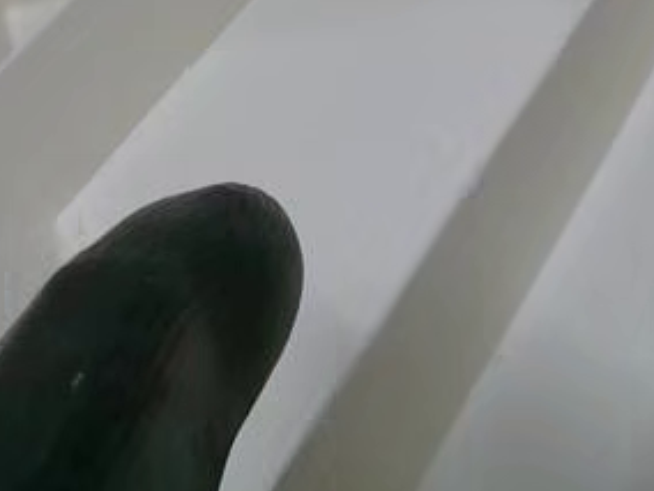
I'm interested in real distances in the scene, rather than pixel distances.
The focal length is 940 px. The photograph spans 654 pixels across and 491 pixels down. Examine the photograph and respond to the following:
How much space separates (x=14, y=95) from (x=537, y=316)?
0.351 feet

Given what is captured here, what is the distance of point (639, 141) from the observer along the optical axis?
152 millimetres

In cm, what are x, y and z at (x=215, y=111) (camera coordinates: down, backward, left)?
(-2.8, -20.0, 2.3)

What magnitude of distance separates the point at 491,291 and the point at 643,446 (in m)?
0.032

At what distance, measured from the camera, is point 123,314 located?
0.072 m

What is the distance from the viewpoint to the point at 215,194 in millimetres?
97

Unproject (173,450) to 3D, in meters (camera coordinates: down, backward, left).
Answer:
(0.015, -0.073, 0.011)

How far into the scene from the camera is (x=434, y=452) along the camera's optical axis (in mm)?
133

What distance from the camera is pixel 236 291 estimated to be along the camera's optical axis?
0.086 meters

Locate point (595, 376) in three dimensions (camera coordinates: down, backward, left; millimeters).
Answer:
(19, -130, -37)

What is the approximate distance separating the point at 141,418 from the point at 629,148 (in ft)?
0.353

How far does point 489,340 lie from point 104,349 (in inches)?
3.15

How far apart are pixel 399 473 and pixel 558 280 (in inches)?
1.50

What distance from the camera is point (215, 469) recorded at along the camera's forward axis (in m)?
0.083

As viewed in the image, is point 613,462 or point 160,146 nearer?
point 613,462

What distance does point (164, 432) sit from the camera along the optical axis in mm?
71

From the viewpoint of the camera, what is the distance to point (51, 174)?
0.186 metres

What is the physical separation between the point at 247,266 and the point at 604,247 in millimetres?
74

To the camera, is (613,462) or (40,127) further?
(40,127)

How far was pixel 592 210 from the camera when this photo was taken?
14.7 centimetres
